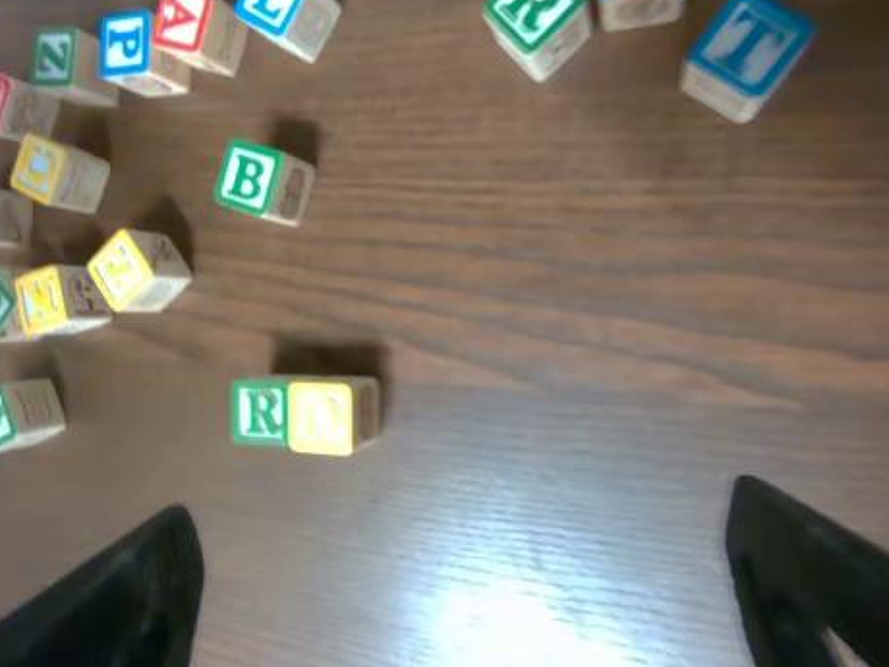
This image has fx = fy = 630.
A crop window is centered on the block at (752,45). To re-center it on the blue-lettered cube at (143,68), which way should it slide, left or right?
left
If the blue-lettered cube at (143,68) and the block at (752,45) were both pushed rightward across the camera's view, which of the blue-lettered cube at (143,68) or the block at (752,45) would be in the lead?
the block
